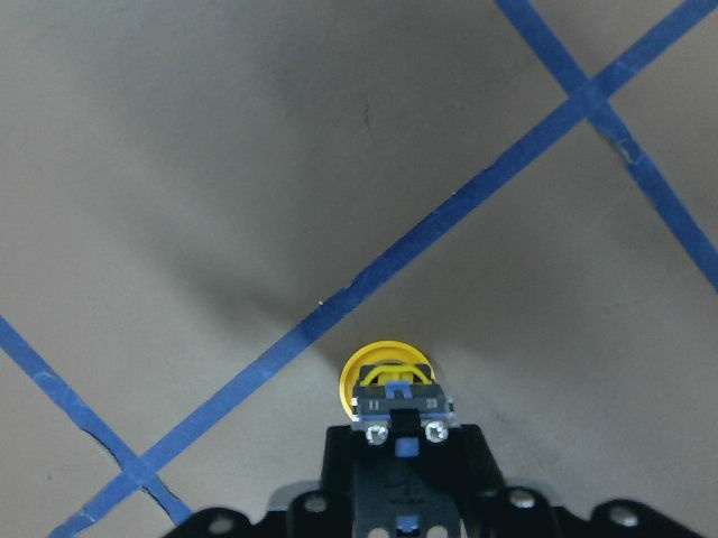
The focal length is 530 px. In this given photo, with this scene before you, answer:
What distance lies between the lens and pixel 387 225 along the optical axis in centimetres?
20.3

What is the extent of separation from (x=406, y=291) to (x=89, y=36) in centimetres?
15.1

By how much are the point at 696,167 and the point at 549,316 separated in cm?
7.8

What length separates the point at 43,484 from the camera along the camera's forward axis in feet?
0.737

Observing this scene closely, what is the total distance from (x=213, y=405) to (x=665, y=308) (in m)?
0.187

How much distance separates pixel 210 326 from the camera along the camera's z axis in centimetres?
21.1

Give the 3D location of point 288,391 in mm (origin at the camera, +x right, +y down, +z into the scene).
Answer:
(-33, 51, 216)

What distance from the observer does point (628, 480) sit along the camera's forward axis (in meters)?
0.222

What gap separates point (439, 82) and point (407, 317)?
9.1 centimetres

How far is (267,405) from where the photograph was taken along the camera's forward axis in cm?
21.7

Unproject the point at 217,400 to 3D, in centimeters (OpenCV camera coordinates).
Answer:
(-6.2, 5.5, 21.7)

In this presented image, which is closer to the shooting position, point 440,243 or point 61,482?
point 440,243

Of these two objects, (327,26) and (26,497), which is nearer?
(327,26)

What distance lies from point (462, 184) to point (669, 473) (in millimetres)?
152

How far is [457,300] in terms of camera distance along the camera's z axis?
0.683 feet

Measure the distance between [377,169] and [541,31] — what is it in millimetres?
77

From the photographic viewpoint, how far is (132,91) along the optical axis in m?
0.194

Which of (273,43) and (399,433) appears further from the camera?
(273,43)

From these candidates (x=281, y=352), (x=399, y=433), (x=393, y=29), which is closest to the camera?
(x=399, y=433)

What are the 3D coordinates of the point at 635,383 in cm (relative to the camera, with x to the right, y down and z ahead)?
(10.9, 4.7, 21.4)

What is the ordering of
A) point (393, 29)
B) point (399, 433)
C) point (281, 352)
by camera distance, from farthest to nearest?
point (281, 352) > point (393, 29) > point (399, 433)

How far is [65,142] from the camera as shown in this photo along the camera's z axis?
198 millimetres

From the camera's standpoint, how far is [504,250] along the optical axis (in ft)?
0.669
